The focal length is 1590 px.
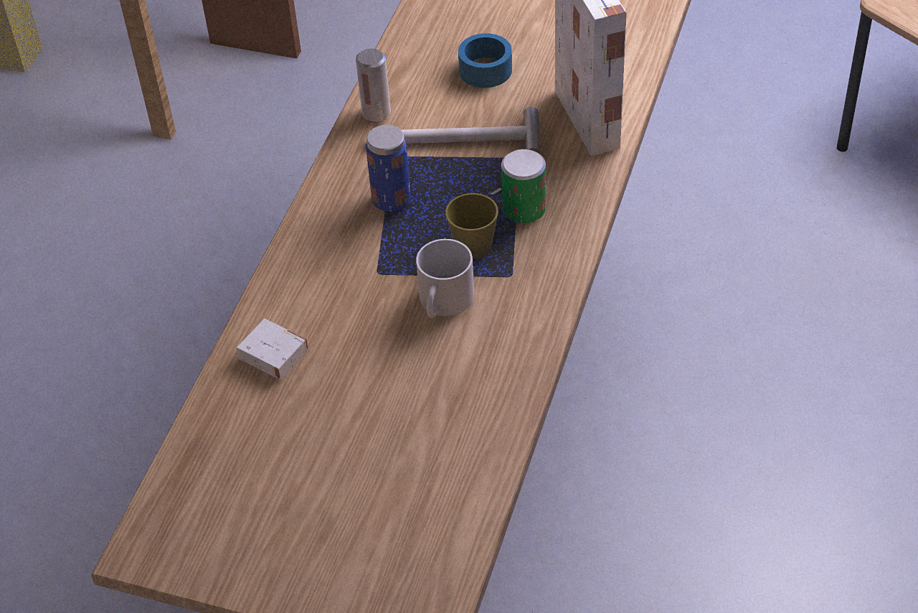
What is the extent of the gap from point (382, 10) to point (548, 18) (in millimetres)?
1495

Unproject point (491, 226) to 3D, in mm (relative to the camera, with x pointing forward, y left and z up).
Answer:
(2604, -53, 131)

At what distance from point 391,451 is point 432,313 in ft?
0.81

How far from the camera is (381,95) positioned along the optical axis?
9.344ft

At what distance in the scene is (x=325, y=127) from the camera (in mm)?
4172

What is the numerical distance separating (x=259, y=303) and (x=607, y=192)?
2.073 feet

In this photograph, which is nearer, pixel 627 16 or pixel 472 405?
pixel 472 405

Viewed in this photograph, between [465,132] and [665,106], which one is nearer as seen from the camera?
[465,132]

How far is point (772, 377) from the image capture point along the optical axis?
355.2 centimetres

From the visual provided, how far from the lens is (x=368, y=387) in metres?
2.48

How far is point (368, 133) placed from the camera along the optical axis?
265.5 cm

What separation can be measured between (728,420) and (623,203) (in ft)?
2.32

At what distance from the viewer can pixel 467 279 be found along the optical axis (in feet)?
8.32

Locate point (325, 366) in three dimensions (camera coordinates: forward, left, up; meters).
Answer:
(2.514, 0.212, -0.095)

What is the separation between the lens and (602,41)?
262.6 cm

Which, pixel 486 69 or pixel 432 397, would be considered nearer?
pixel 432 397

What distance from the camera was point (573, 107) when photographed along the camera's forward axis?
2.84 metres

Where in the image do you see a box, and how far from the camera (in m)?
(272,349), 2.505 m

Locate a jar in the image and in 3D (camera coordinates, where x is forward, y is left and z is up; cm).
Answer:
(388, 168), at (265.6, 11.8, 23.1)
